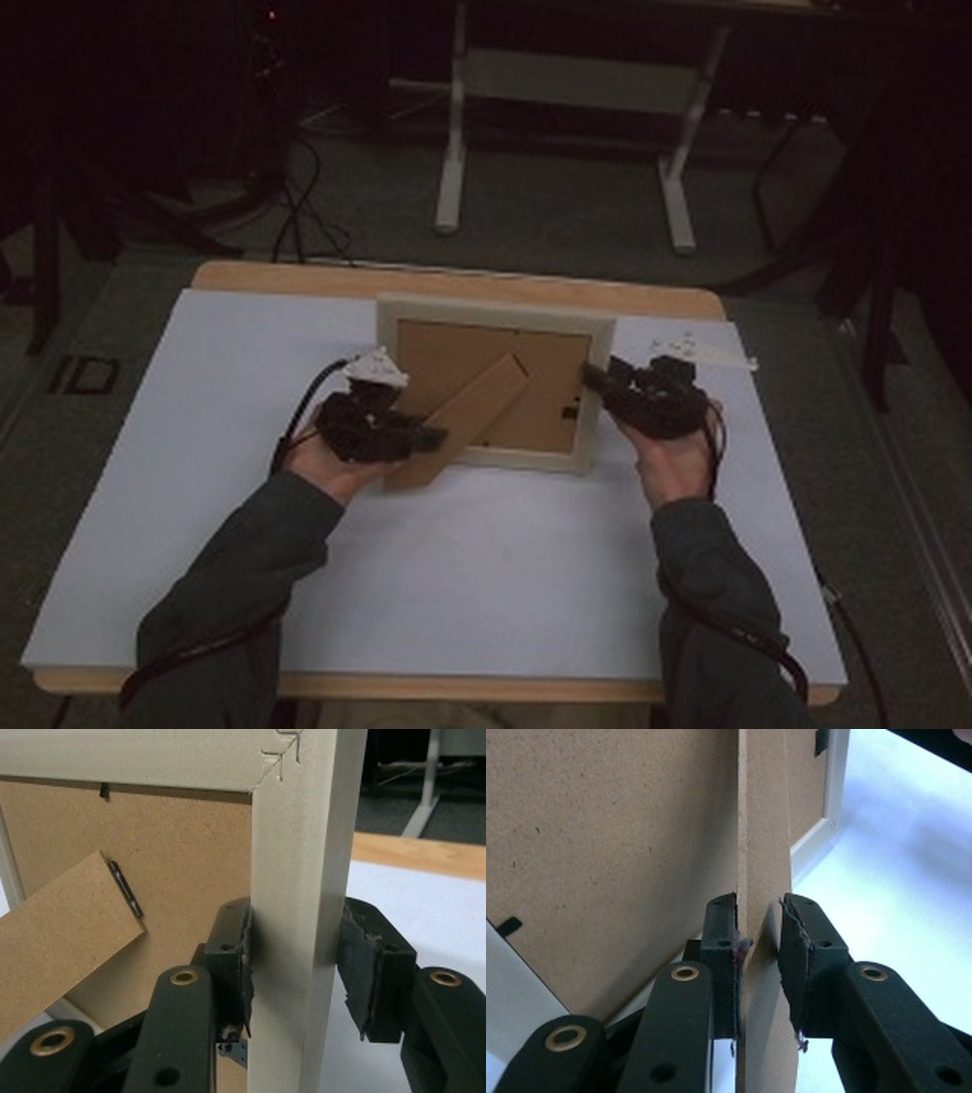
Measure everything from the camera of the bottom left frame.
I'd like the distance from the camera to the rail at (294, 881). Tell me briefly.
About 8.3 centimetres from the camera.
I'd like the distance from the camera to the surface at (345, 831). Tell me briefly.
About 8.4 centimetres from the camera.
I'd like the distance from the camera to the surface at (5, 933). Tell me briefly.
About 17.9 centimetres from the camera.
